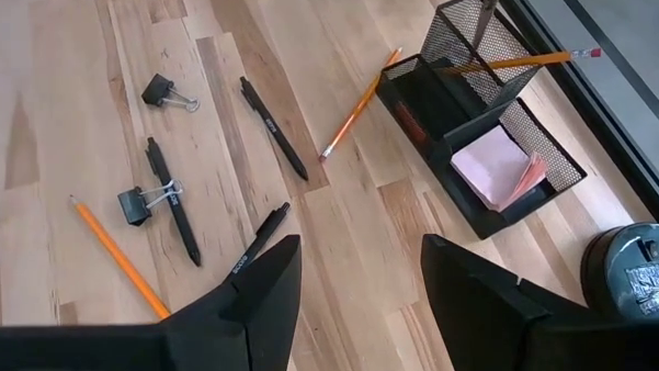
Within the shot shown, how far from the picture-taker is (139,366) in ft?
0.118

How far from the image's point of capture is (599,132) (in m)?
0.404

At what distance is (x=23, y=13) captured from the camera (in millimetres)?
417

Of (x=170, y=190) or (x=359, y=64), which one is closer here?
(x=170, y=190)

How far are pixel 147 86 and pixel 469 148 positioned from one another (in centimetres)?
34.7

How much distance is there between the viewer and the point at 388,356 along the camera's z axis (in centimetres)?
30.9

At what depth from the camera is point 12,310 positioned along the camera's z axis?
0.301 metres

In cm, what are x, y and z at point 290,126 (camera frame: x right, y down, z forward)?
(-4.2, -6.3, 38.7)

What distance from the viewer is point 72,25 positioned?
0.416 m

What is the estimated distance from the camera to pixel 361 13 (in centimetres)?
45.5

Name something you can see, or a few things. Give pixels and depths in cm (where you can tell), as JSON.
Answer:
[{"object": "black mesh organizer", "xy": [483, 119]}, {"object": "orange pencil", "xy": [524, 63], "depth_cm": 30.8}]

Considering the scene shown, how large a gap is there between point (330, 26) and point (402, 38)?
0.092 meters

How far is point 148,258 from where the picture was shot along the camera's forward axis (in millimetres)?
325

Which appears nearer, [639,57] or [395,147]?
[395,147]

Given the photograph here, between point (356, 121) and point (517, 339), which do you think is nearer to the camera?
point (517, 339)

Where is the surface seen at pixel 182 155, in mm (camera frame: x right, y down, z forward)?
(-150, -31, 365)

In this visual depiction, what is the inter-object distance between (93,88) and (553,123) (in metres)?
0.520
